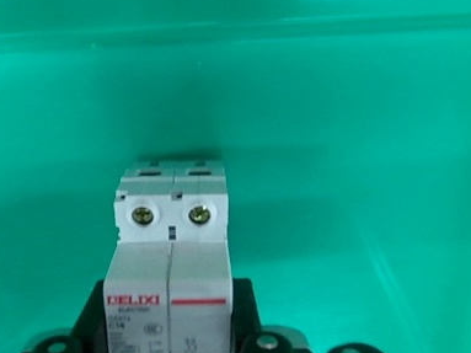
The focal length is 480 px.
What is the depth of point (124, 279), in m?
0.134
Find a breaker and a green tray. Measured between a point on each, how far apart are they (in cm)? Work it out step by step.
Breaker: pixel (167, 285), depth ≈ 13.4 cm
Green tray: pixel (396, 117), depth ≈ 18.0 cm
Gap across the image ≈ 9.6 cm
Depth gap = 18.0 - 13.4 = 4.6 cm
Straight-line distance = √(gap across the image² + depth gap²) = √(9.6² + 4.6²) = 10.6 cm
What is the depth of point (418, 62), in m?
0.171
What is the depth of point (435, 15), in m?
0.142
